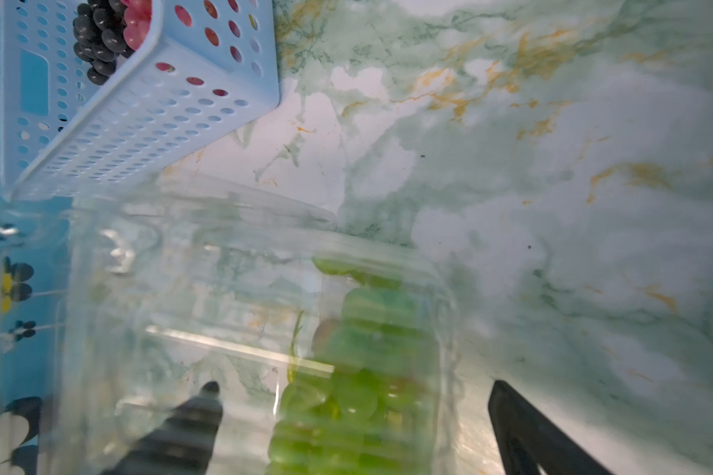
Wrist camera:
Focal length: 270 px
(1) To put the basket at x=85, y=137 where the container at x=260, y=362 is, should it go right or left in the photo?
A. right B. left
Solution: A
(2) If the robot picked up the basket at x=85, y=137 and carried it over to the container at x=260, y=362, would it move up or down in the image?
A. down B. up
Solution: A
